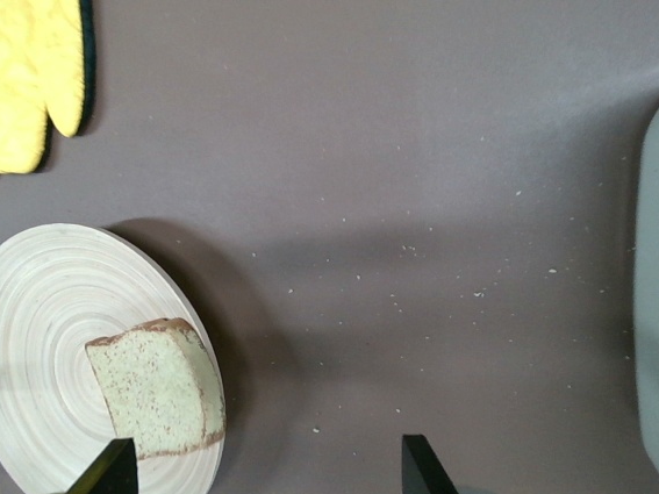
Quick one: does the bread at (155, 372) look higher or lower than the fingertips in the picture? In the picture, the bread at (155, 372) appears higher than the fingertips.
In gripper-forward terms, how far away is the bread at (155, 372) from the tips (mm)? Around 212 millimetres to go.
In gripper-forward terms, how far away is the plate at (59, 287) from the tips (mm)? Around 283 millimetres to go.
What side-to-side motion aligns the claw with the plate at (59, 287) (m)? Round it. I'd say 0.22 metres to the left.
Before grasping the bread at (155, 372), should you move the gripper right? No.
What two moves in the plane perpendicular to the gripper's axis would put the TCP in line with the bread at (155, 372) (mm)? Shift 108 millimetres to the left and 42 millimetres down.
